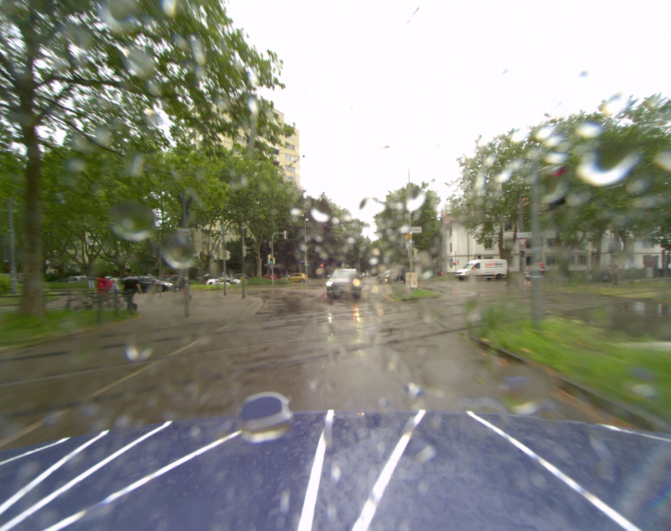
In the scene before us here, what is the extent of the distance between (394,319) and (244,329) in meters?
4.55

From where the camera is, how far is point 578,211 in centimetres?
2634

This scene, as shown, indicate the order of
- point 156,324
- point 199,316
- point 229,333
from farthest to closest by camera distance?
1. point 199,316
2. point 156,324
3. point 229,333

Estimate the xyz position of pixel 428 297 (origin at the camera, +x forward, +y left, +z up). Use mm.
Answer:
(13946, -4785, -1662)

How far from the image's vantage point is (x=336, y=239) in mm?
56693

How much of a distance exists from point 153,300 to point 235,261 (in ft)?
109

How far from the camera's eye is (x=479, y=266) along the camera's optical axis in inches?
1275

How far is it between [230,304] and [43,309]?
6.47 metres

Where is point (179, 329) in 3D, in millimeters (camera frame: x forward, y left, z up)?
(8039, 4724, -1928)

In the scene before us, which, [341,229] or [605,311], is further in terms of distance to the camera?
[341,229]

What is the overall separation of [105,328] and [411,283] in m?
13.4

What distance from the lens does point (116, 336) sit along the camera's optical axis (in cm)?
738

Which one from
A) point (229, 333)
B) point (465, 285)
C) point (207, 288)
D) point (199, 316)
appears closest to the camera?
point (229, 333)

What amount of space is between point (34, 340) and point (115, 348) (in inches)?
99.6

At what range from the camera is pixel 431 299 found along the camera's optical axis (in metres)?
14.0

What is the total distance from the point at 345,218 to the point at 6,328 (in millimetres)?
52827

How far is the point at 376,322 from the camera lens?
8.04 meters

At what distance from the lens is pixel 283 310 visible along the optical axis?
11.3m

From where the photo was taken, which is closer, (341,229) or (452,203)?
(452,203)

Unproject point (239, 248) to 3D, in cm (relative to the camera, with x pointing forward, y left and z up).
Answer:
(5038, 1803, 314)

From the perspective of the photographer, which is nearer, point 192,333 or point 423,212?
point 192,333

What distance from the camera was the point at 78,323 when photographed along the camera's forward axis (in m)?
8.30

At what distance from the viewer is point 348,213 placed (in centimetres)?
6014
